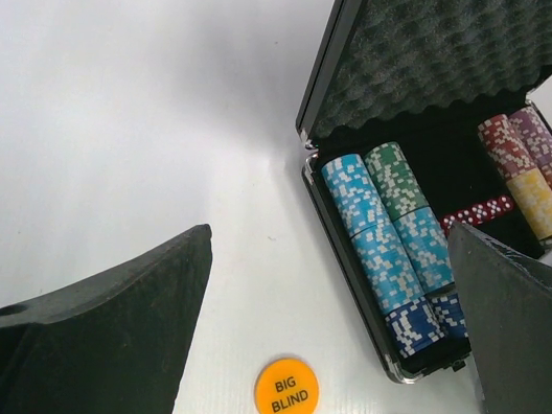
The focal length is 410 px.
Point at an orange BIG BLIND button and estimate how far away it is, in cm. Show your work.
Pixel: (286, 385)
Endpoints: (255, 393), (318, 393)
Size in the image = 318 − 255 = 63 px
Real size ≈ 4.8 cm
Distance = focal length × real size / size in the image = 410 × 4.8 / 63 = 31.2 cm
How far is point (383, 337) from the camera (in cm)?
31.7
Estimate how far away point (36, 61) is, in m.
0.37
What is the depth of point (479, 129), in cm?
44.0
